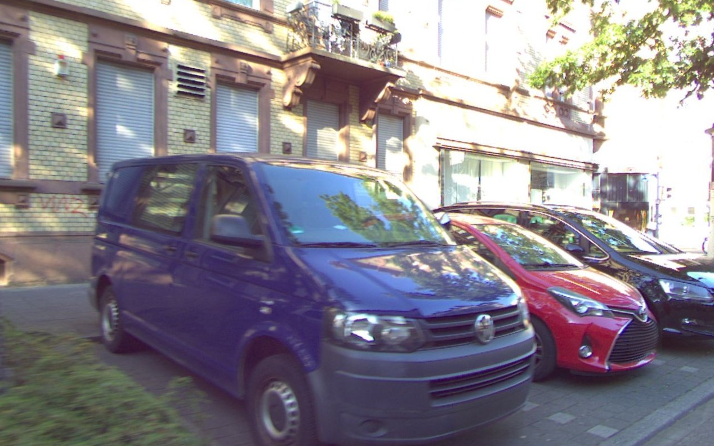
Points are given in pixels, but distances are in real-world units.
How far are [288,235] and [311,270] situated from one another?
460 millimetres

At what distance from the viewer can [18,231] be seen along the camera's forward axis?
8.66m

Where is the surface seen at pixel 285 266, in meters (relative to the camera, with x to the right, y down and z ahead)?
(-0.43, 0.25, 3.32)

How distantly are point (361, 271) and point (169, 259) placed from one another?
2.00m

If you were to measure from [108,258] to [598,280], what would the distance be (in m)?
4.83

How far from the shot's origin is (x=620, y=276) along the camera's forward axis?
19.1 ft

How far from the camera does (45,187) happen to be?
891 centimetres

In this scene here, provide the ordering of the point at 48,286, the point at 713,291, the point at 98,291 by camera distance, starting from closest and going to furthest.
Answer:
1. the point at 98,291
2. the point at 713,291
3. the point at 48,286

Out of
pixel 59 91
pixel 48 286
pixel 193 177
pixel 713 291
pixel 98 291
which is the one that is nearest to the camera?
pixel 193 177

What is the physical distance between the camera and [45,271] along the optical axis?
886 centimetres

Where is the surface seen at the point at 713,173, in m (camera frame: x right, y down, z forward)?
(9.89, -1.32, 15.87)

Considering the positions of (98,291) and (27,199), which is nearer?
(98,291)

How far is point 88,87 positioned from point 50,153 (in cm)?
128

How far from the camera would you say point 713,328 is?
249 inches

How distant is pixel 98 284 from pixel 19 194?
4001mm

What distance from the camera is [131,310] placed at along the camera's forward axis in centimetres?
506

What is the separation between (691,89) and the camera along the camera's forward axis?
1389 centimetres

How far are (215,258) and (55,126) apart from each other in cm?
671

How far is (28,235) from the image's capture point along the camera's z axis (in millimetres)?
8706

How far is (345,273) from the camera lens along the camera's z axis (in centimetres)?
306

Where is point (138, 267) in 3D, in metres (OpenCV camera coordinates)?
(-1.89, 0.37, 4.77)

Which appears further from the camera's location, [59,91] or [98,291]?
[59,91]

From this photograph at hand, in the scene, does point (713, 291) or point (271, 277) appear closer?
point (271, 277)
